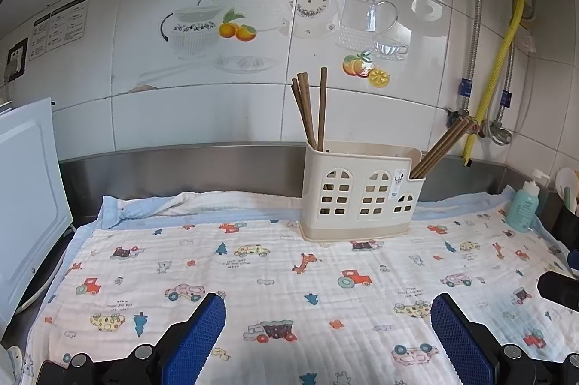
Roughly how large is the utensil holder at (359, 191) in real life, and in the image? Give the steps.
Physical size ≈ 15.6 cm
Opposite edges: (358, 240), (366, 143)
Apparent size = √((366 − 358)² + (240 − 143)²) = 97 px
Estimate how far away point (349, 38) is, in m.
0.396
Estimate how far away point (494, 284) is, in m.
0.359
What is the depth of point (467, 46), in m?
0.449
